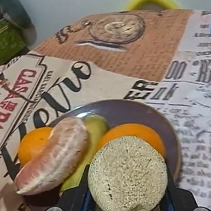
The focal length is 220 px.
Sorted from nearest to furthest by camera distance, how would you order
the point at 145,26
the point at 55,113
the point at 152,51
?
the point at 55,113
the point at 152,51
the point at 145,26

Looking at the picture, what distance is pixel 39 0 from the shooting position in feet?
4.433

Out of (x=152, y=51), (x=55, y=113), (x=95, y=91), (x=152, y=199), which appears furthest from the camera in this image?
(x=152, y=51)

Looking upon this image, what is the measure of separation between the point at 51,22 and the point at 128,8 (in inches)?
23.11

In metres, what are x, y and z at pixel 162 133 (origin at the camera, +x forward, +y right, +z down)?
(0.239, 0.064, 0.031)

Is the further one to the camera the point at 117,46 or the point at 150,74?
the point at 117,46

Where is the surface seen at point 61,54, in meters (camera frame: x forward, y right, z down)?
(0.470, -0.100, -0.113)

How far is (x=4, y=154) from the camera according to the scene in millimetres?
292

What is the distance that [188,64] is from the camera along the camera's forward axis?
384 millimetres

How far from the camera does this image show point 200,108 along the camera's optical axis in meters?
0.271

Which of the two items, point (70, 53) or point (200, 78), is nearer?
point (200, 78)

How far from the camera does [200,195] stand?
0.187 meters

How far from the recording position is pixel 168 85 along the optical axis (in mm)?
351

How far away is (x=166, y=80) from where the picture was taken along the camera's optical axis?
367 mm

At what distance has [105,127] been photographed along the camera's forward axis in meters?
0.248

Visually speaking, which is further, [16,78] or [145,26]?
[145,26]

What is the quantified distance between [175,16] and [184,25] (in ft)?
0.161

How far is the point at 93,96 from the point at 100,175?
0.281 m

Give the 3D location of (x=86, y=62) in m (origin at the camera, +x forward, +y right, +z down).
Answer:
(0.426, -0.039, -0.085)

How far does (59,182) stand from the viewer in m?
0.197

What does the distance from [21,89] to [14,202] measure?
25.0 cm

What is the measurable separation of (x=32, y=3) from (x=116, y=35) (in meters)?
1.210

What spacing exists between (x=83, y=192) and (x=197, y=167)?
0.527 feet
